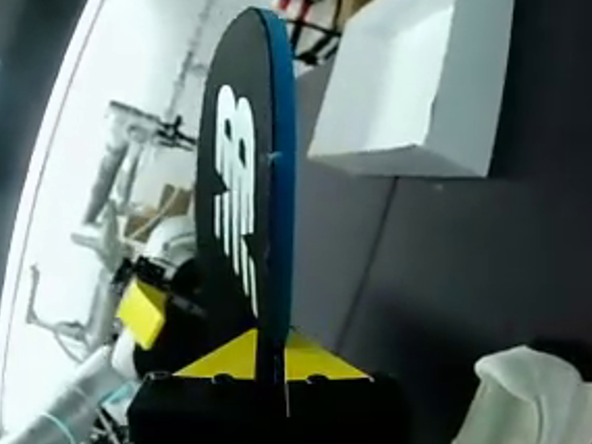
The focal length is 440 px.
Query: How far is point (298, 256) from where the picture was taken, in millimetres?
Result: Somewhere near 1010 millimetres.
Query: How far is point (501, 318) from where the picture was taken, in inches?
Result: That's 16.1 inches.
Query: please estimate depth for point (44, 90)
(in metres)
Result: The camera is 4.252 metres from point (44, 90).
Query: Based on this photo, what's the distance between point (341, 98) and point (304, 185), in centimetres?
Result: approx 34.2 centimetres
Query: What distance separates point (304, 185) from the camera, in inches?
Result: It's 43.4 inches away.
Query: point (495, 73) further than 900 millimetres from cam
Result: No
